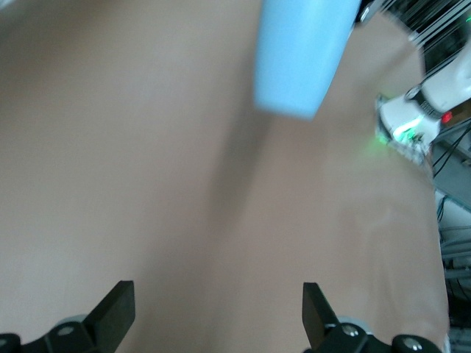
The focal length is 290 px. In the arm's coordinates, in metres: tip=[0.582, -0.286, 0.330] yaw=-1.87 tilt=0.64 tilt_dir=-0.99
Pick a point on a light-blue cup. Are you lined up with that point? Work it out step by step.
Light-blue cup: at (303, 33)
Spot straight below the gripper: (142, 294)
Error right in the picture ≈ 0.087 m
Error up in the picture ≈ 0.239 m
Picture right, in the arm's axes = (cos(yaw), sin(yaw)) = (cos(-1.87), sin(-1.87)) = (-0.295, -0.956)
Picture up, in the arm's axes = (-sin(yaw), cos(yaw)) = (0.956, -0.295)
Move = error right * picture right + error up * picture up = 0.087 * (-0.295, -0.956) + 0.239 * (0.956, -0.295) = (0.203, -0.154) m
Target = tip + move = (0.582, -0.286) + (0.203, -0.154) = (0.785, -0.440) m
Length of the move = sqrt(0.203^2 + (-0.154)^2) = 0.255 m
Lined up (within 0.02 m)? 0.255 >= 0.02, so no
